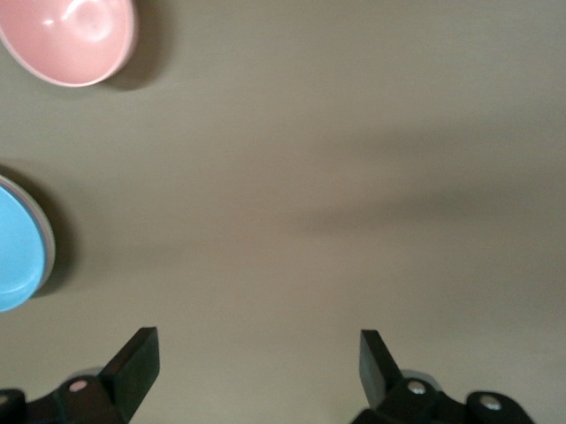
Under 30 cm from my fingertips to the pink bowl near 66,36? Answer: no
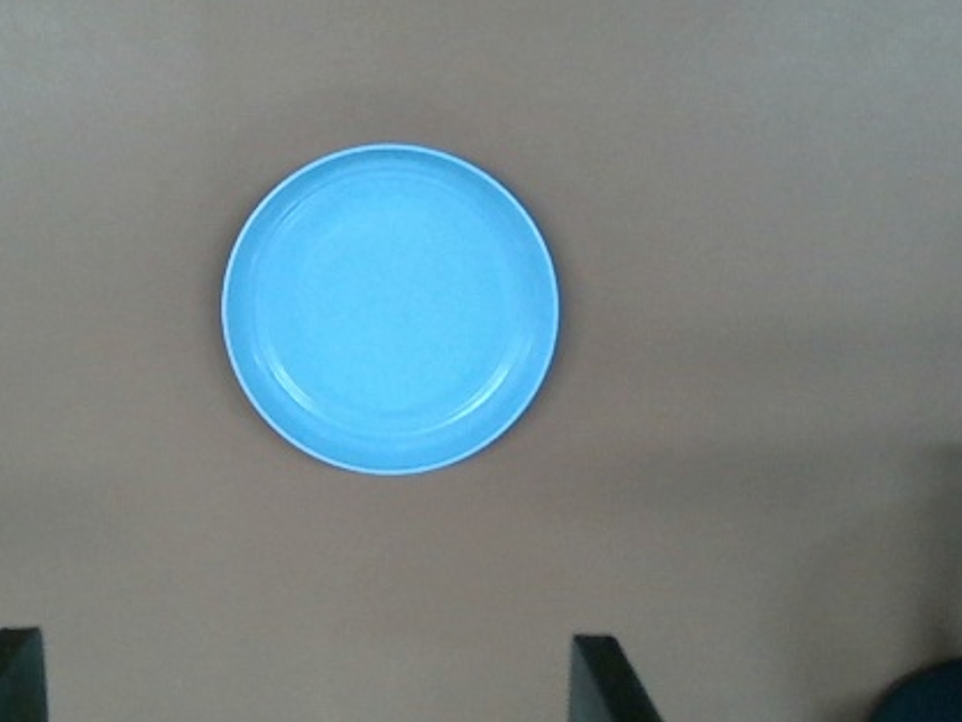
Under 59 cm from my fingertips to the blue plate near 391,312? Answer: yes
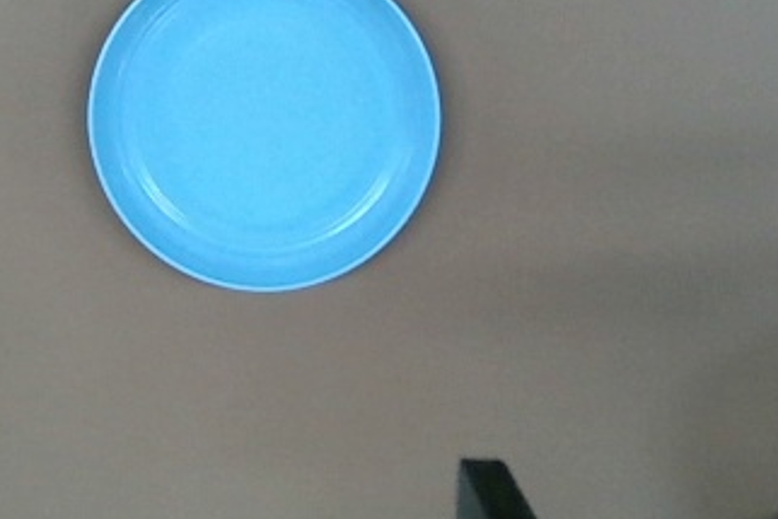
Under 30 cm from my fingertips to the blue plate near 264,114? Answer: no
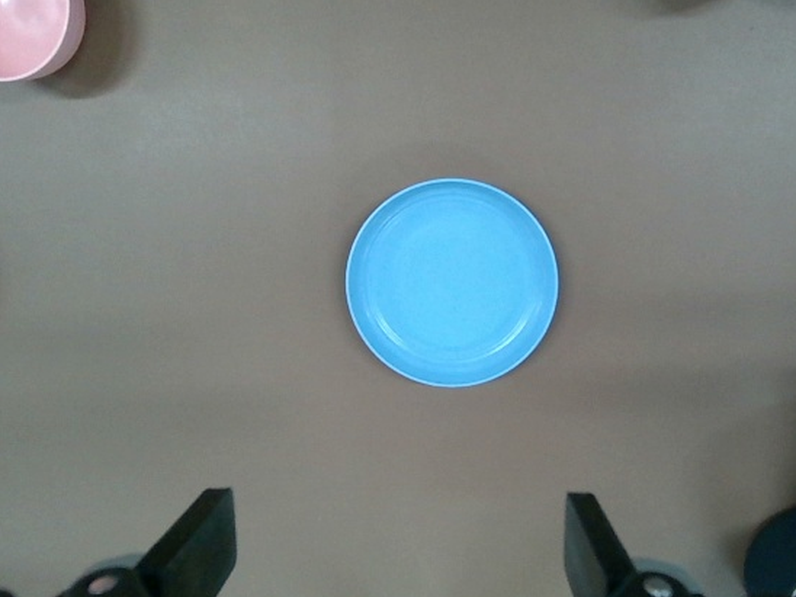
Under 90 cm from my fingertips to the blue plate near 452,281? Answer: yes
